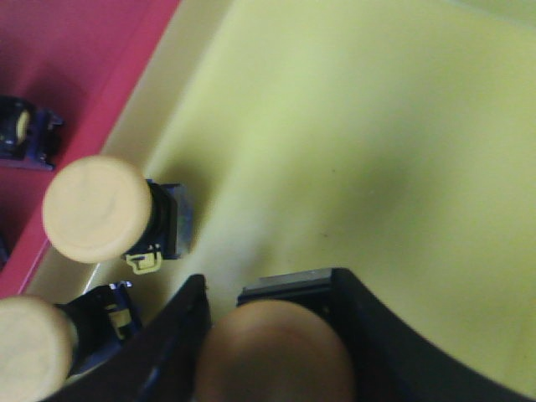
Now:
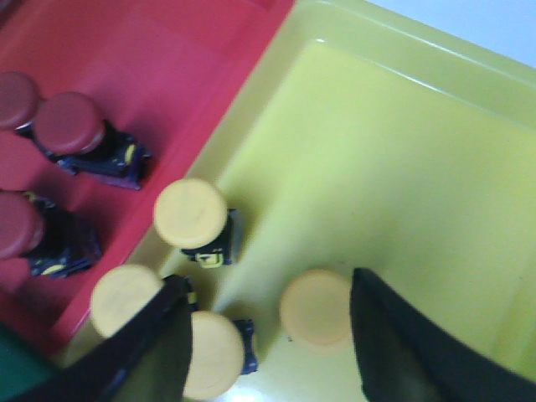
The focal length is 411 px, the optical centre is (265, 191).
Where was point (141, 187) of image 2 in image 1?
[53, 166]
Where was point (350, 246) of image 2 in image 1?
[332, 217]
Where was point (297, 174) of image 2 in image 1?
[257, 129]
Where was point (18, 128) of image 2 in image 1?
out of view
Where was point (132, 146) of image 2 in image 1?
[25, 115]
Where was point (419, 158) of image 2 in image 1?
[414, 91]
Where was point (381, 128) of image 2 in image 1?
[362, 55]
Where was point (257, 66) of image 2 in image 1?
out of view
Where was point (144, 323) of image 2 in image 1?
on the gripper
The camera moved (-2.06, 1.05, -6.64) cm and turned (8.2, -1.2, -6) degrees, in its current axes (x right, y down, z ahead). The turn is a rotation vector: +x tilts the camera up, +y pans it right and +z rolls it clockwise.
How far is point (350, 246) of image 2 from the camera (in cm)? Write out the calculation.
Match in image 1: (332, 217)
Lens distortion: small
Without the rotation = (332, 217) rotated by (-8.2, 1.2, 6) degrees = (336, 285)
Parallax in y = 285 - 246 = 39 px
Pixels from centre = 285 - 191 = 94 px
Depth = (focal length * move down - pixels from centre * move ahead) / parallax = (411 * 1.05 - 94 * (-6.64)) / 39 = (431.55 - (-624.16)) / 39 = 1055.71 / 39 = 27.1 cm
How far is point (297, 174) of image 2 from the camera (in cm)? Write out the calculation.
Match in image 1: (257, 129)
Lens distortion: small
Without the rotation = (257, 129) rotated by (-8.2, 1.2, 6) degrees = (269, 188)
Parallax in x = 269 - 297 = -28 px
Pixels from centre = 269 - 265 = 4 px
Depth = (focal length * move right - pixels from centre * move ahead) / parallax = (411 * (-2.06) - 4 * (-6.64)) / (-28) = (-846.66 - (-26.56)) / (-28) = -820.1 / (-28) = 29.3 cm
